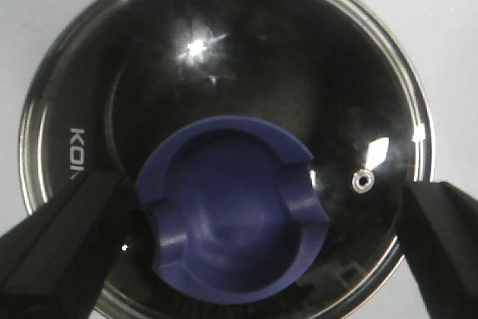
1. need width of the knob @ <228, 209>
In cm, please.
The knob @ <228, 209>: about 5.1 cm.
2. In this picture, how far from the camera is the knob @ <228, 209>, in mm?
128 mm from the camera.
